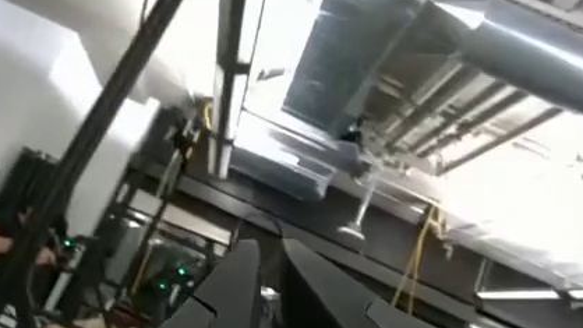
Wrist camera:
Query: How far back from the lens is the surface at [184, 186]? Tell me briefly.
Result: Depth: 4.91 m.
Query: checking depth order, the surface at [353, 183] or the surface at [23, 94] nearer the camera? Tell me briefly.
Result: That would be the surface at [23, 94].
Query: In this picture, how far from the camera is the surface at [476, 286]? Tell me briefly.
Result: Close to 4.85 m.
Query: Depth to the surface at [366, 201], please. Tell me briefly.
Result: That's 4.97 m.
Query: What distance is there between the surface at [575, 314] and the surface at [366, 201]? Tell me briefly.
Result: Close to 2.40 m.
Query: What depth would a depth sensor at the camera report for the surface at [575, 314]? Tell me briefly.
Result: About 4.91 m.
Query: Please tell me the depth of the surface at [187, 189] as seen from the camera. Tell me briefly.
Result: About 4.90 m from the camera.
